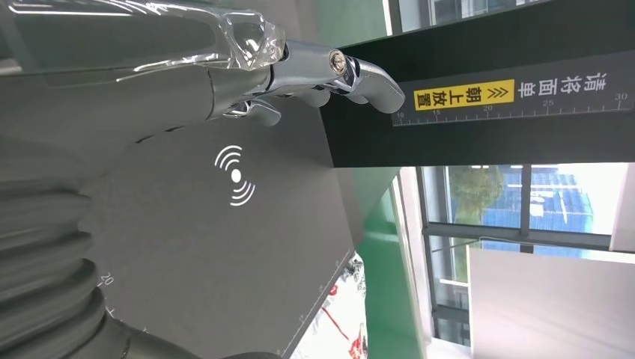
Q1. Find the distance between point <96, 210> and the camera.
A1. 18 cm

